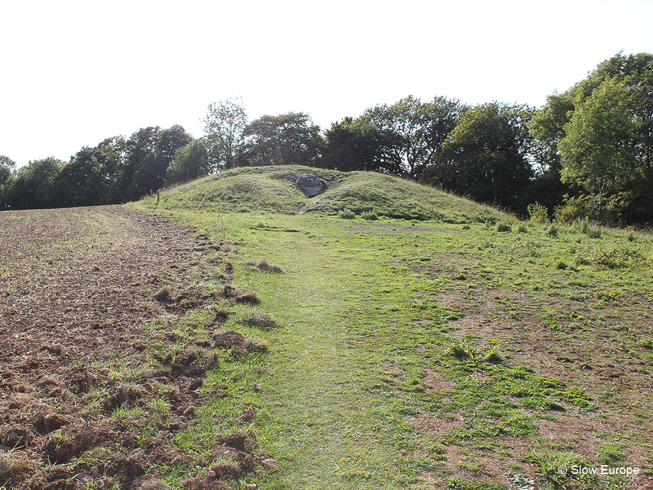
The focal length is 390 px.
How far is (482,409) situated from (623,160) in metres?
27.6

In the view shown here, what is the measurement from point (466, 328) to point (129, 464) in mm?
4866

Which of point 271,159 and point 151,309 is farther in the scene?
point 271,159

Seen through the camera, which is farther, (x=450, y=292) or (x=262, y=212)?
(x=262, y=212)

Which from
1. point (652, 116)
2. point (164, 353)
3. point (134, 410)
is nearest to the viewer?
point (134, 410)

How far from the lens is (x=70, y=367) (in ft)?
15.4

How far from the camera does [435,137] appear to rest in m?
52.8

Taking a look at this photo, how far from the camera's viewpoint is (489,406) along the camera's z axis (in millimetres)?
4148

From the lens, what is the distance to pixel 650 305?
6.73 meters

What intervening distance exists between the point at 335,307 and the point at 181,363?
3086 mm

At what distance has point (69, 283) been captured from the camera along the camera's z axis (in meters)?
7.73

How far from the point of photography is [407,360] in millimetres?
5207

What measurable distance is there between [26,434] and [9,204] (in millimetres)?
67455

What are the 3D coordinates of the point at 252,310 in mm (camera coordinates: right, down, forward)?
(-1333, 1183, 6988)

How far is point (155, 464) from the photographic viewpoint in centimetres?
343

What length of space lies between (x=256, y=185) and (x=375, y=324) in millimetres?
21388

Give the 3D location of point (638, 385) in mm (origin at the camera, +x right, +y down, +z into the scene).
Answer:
(3574, 1613, 4430)

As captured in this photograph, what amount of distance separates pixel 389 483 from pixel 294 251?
31.0ft

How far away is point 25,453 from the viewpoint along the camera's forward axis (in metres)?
3.33

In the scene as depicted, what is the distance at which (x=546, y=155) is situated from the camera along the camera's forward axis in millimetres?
40875

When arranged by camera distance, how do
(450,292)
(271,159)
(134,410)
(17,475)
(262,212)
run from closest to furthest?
1. (17,475)
2. (134,410)
3. (450,292)
4. (262,212)
5. (271,159)

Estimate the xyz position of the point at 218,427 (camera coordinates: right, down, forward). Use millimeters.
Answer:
(-1100, 1853, 3930)

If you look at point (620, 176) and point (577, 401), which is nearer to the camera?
point (577, 401)
